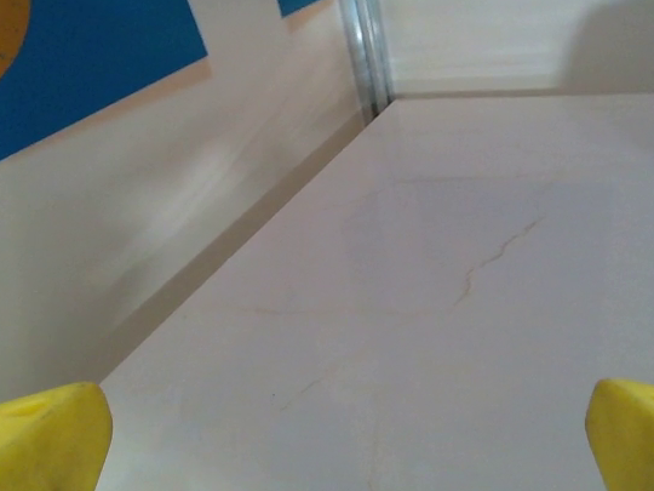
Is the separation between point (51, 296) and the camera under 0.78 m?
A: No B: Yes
B
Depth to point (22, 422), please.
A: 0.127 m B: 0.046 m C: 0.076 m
C
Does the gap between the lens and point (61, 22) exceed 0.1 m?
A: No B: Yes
B
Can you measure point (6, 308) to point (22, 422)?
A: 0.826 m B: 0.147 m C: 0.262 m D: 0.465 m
C
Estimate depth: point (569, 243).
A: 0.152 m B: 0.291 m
B
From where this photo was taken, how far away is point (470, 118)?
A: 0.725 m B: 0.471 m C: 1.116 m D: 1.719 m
B
